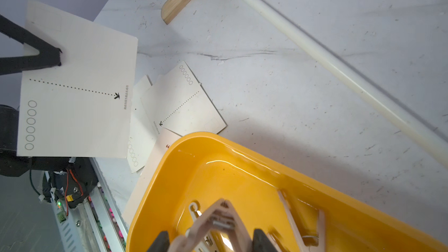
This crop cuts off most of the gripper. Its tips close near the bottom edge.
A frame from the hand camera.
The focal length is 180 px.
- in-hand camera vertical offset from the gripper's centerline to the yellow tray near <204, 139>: up by 0.004 m
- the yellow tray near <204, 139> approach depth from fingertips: 0.101 m
